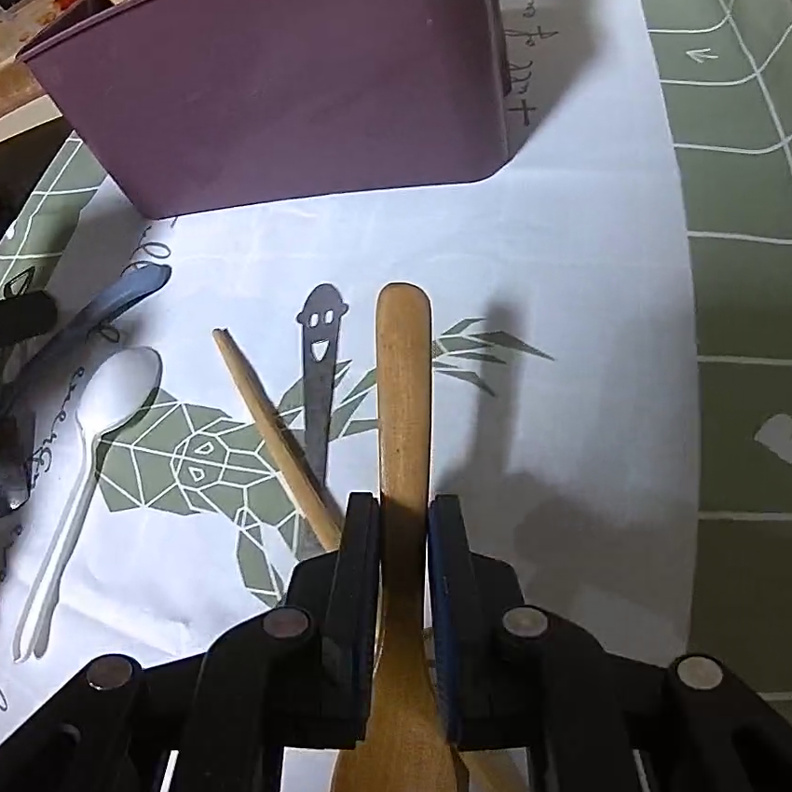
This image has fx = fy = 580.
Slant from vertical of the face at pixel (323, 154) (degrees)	1
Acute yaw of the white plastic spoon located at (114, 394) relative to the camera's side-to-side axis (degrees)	75
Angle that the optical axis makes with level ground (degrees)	59
